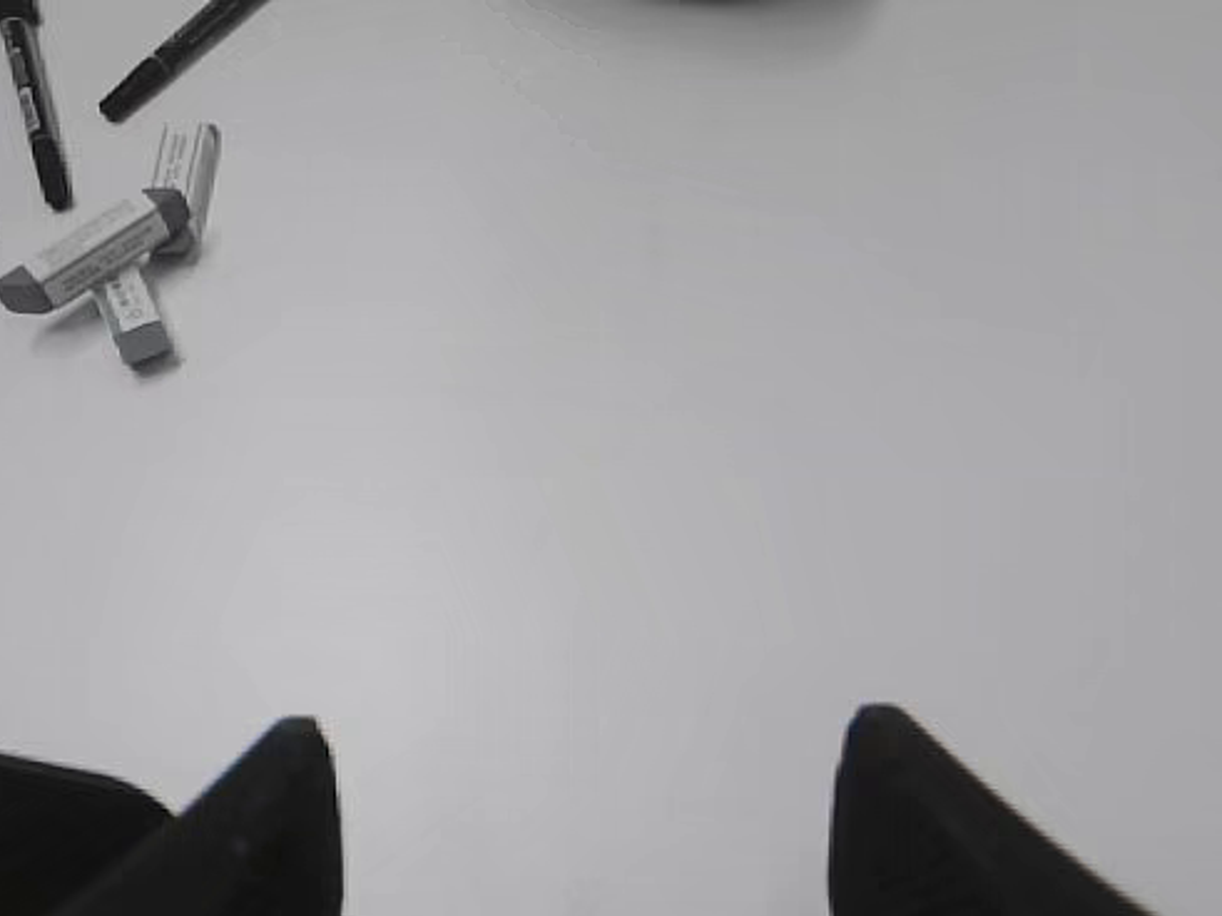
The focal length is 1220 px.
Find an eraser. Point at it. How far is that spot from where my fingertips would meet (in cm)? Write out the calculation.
Where the fingertips would meet: at (592, 807), depth ≈ 12.1 cm
Eraser: at (148, 217), depth ≈ 39.7 cm
Forward = object depth - fingertip depth = 39.7 - 12.1 = 27.6 cm
Right of the fingertips ≈ -14.6 cm
Down from the fingertips ≈ -13.3 cm
Distance = sqrt(forward^2 + right^2 + down^2) = sqrt(27.6^2 + (-14.6)^2 + (-13.3)^2) = 33.9 cm
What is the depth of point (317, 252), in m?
0.419
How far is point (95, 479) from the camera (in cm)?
38.0
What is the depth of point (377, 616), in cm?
35.8
